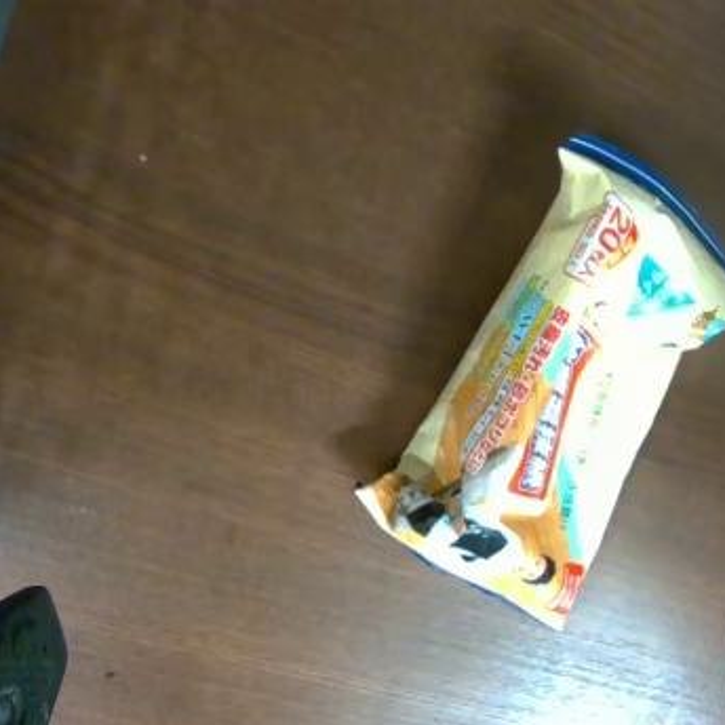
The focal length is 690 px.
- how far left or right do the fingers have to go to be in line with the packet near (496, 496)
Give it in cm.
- It comes to 4.0 centimetres right.
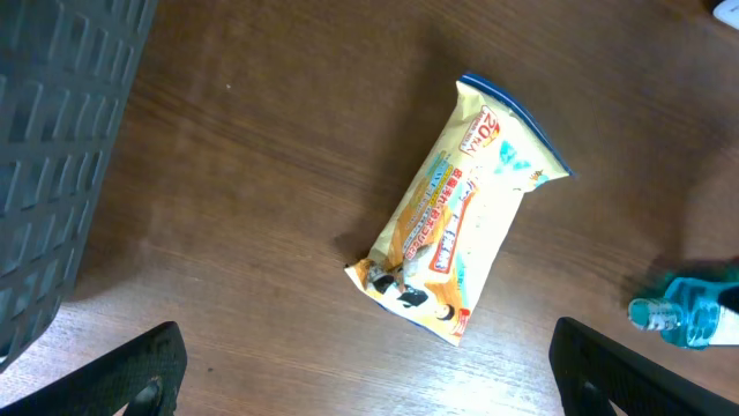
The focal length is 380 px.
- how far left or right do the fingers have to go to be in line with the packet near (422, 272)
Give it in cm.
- It comes to 4.0 centimetres right.
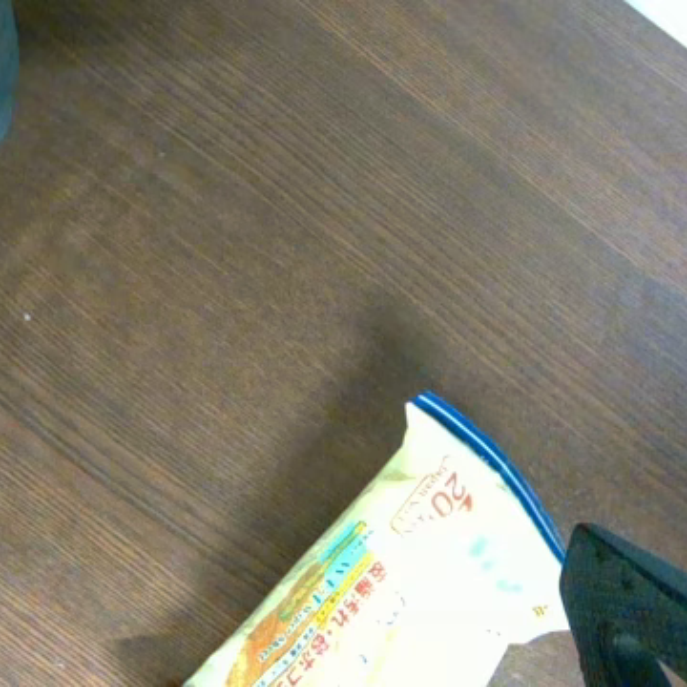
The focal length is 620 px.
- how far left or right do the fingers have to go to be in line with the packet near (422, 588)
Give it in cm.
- It comes to 6.8 centimetres right.
